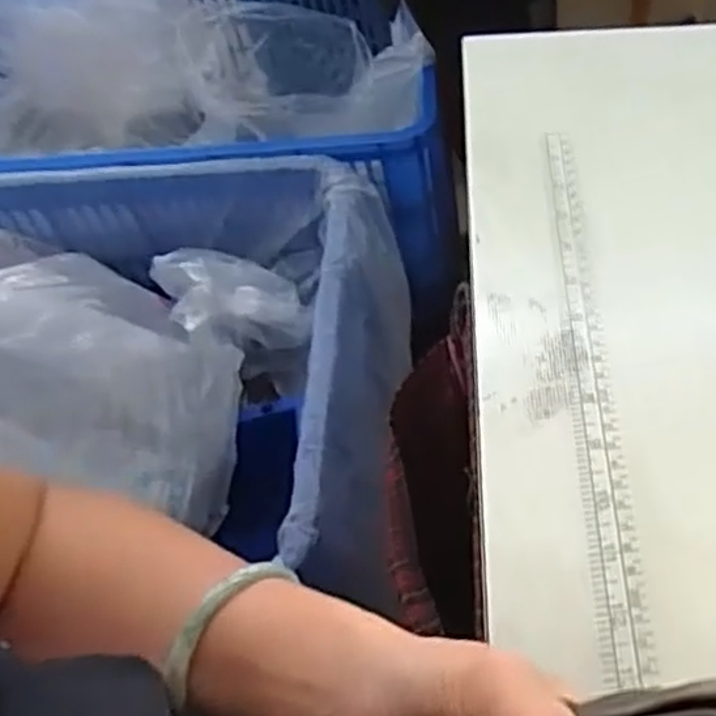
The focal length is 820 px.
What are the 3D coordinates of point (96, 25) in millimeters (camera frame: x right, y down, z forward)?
(-302, -403, 1035)

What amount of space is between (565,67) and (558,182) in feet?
0.403

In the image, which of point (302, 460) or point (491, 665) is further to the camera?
point (302, 460)

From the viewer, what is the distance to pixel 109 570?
0.400 metres

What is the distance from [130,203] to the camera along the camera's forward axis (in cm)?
82.4

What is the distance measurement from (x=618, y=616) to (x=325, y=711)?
0.127 m

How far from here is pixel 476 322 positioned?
0.453 m

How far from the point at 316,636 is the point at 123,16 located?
904 millimetres

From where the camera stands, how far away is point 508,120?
54.4cm

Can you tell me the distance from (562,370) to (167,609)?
203 mm

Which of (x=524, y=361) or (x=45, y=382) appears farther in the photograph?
(x=45, y=382)

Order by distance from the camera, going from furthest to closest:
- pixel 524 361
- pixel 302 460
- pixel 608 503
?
pixel 302 460, pixel 524 361, pixel 608 503

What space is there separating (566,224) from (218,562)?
25.2cm

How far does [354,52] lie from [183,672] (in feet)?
2.303

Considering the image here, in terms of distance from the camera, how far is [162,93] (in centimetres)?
104.2

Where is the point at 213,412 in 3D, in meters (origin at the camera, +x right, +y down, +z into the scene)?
(-0.102, 0.036, 0.705)

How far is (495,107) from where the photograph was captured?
1.822ft

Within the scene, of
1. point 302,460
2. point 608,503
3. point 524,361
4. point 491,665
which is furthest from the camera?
point 302,460

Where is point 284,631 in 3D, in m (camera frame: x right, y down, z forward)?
(-0.021, 0.097, 0.341)

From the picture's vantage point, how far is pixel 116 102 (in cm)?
105.1

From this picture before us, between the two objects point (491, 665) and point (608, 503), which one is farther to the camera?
point (608, 503)

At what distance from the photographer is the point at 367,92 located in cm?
88.2

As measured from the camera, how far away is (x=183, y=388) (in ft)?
2.273
